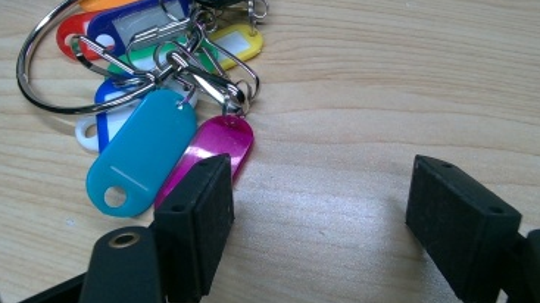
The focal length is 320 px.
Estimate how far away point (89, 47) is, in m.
0.137
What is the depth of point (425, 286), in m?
0.098
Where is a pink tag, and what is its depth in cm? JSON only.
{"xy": [225, 136], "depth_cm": 11.7}
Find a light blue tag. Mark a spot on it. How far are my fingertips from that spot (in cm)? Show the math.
Where the fingertips would meet: at (320, 186), depth ≈ 11.2 cm
Light blue tag: at (131, 166), depth ≈ 10.3 cm
Forward = object depth − fingertip depth = 10.3 − 11.2 = -0.9 cm
Right of the fingertips ≈ -6.2 cm
Down from the fingertips ≈ -0.7 cm
Total distance = √(forward² + right² + down²) = √((-0.9)² + (-6.2)² + (-0.7)²) = 6.3 cm
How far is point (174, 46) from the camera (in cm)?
13.3
